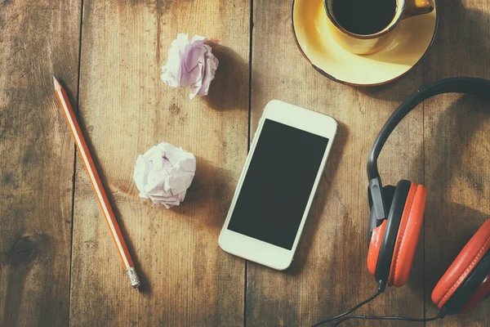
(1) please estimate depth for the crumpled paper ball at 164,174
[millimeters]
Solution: Around 522 mm
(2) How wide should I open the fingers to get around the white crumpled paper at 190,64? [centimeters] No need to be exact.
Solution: Around 4 cm
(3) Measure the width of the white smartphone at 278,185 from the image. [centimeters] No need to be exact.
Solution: Around 6 cm
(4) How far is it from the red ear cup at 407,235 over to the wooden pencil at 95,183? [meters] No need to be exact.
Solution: Around 0.24 m
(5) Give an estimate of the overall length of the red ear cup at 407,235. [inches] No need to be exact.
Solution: Around 3 in
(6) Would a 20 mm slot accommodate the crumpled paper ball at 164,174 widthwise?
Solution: No
